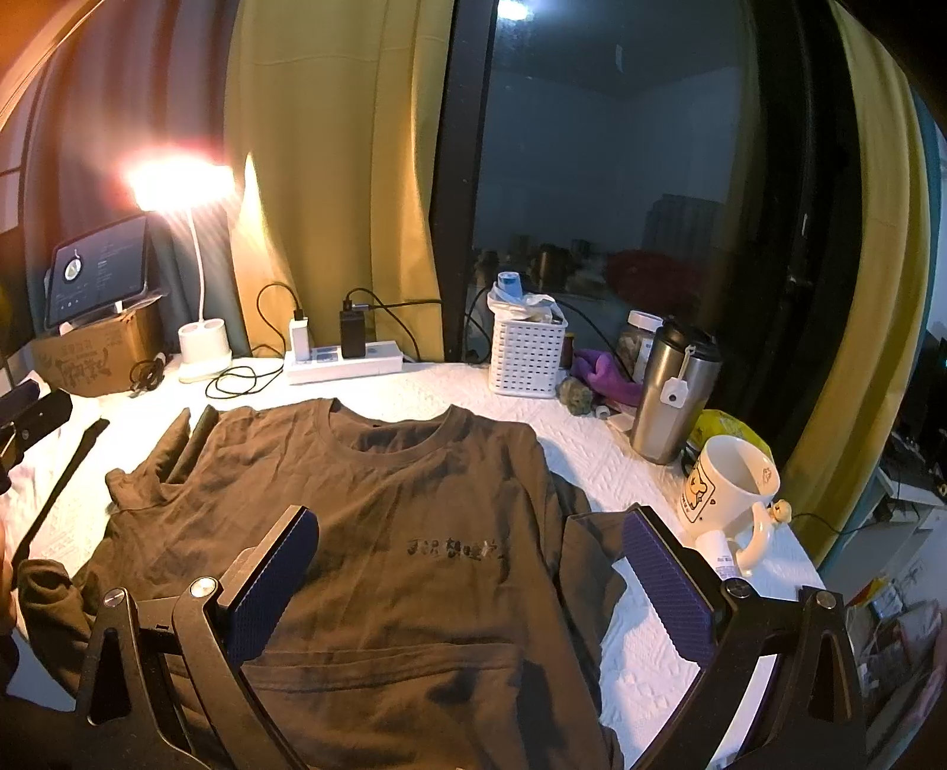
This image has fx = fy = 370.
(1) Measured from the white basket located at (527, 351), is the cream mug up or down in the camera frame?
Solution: down
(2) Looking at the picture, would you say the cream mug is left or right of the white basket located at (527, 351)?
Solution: right
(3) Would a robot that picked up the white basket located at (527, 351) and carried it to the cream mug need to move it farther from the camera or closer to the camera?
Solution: closer
